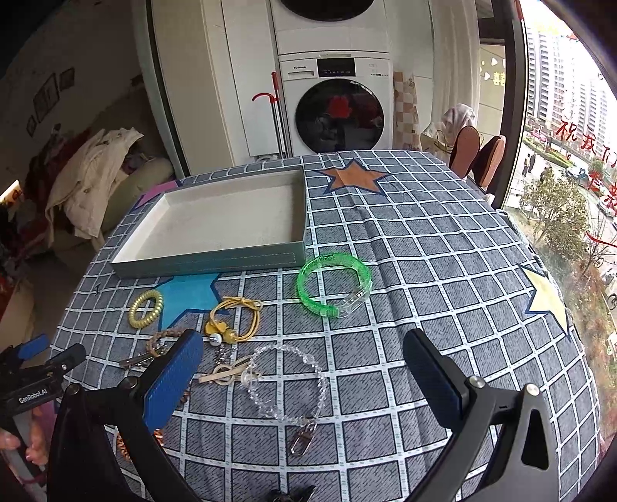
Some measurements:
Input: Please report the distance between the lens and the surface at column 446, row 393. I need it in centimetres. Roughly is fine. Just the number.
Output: 6
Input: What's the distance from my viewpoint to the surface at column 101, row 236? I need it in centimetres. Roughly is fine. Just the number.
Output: 84
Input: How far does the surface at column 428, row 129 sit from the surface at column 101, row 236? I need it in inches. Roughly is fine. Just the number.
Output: 64
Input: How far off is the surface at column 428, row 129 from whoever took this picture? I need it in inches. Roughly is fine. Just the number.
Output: 33
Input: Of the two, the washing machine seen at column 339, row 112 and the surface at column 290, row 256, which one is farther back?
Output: washing machine seen at column 339, row 112
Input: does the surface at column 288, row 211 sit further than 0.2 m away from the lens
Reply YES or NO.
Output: YES
